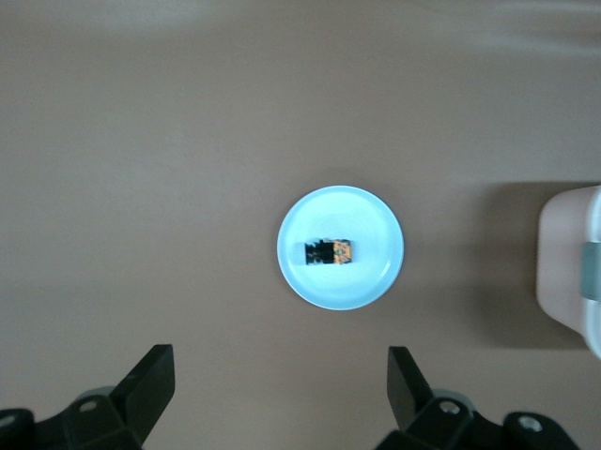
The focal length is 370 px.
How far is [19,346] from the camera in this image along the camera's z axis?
0.581 m

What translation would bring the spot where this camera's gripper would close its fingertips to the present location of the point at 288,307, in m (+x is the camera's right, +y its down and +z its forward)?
(-0.013, 0.059, 0.403)

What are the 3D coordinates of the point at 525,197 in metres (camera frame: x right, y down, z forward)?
(0.337, -0.048, 0.548)

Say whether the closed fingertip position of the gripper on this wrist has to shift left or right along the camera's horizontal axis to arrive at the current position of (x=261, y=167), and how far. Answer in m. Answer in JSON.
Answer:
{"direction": "left", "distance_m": 0.054}

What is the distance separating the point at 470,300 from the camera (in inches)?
22.03

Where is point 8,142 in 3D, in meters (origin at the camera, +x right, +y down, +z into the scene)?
(-0.459, -0.134, 0.562)

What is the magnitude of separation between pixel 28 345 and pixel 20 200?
0.233 metres

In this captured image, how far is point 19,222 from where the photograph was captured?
569mm

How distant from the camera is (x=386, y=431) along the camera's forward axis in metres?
0.575

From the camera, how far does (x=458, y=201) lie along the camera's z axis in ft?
1.808

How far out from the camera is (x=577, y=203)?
0.448 meters

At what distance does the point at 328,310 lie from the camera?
0.566 metres

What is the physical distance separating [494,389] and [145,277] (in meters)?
0.576

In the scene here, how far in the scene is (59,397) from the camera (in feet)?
1.915

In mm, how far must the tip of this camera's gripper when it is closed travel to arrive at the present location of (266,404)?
469

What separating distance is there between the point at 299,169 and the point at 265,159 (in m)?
0.053

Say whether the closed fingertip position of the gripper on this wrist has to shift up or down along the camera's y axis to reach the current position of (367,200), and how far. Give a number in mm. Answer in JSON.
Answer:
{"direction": "up", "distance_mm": 105}

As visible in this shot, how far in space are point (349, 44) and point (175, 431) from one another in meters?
0.666

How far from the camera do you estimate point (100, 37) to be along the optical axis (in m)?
0.549

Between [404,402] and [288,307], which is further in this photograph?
[288,307]

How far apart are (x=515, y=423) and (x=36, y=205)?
0.676 metres

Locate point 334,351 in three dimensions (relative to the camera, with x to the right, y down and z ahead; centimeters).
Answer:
(4.9, 19.2, 56.9)

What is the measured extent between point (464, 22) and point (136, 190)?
556 mm
